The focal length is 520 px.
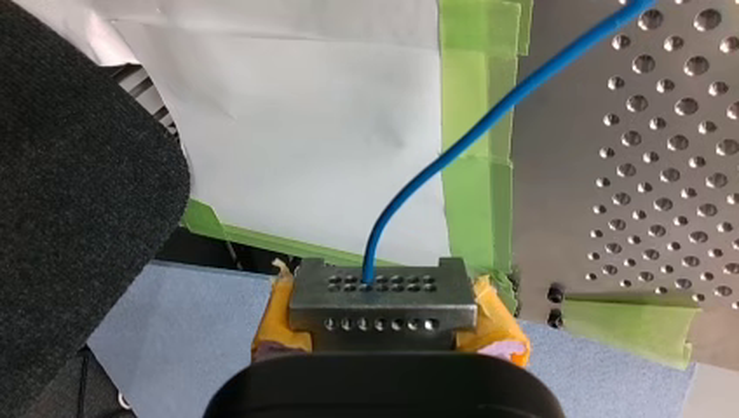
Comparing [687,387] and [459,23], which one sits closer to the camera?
[459,23]

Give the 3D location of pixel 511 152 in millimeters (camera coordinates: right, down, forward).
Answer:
(78, -40, 294)

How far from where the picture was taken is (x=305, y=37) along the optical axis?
30.7 centimetres

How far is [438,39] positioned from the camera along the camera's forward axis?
264 mm

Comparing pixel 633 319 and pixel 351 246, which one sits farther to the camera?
pixel 351 246

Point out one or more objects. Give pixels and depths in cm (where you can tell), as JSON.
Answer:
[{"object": "green tape", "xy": [474, 53], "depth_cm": 26.1}, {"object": "blue cable", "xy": [471, 138]}, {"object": "perforated table", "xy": [663, 194], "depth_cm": 27.3}]

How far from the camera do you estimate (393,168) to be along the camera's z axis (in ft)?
1.13

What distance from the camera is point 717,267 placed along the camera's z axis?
0.29 meters

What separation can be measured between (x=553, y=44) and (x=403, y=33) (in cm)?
7.5

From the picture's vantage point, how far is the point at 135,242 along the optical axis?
433mm

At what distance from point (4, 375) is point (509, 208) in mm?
360

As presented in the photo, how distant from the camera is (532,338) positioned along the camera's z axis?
419 millimetres

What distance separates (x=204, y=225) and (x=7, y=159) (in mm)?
180

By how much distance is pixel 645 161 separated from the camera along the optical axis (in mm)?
264

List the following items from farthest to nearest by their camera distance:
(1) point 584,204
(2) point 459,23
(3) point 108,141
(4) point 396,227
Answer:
(3) point 108,141 → (4) point 396,227 → (1) point 584,204 → (2) point 459,23

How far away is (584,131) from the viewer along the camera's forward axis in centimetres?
26.6

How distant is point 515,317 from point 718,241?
0.516ft

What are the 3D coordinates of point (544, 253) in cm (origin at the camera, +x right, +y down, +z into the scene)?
(11.2, 1.9, 34.2)
